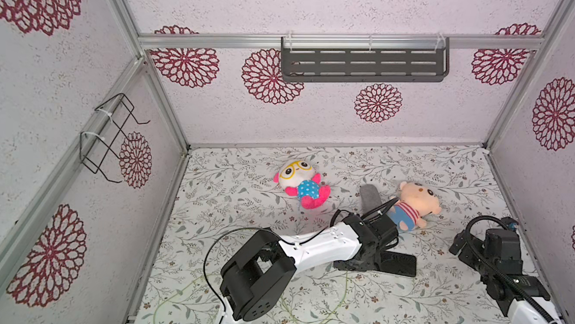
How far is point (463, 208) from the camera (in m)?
1.06
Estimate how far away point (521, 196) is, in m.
1.10
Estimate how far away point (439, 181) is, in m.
1.14
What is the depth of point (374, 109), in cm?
117.4
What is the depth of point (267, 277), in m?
0.50
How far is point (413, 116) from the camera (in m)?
1.19
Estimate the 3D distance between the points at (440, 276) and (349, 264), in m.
0.30
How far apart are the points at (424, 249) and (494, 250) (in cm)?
32.0
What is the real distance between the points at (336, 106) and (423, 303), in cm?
69.3
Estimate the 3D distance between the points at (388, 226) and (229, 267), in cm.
36.1
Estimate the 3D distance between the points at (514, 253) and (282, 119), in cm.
84.6
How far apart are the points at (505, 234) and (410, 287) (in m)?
0.34
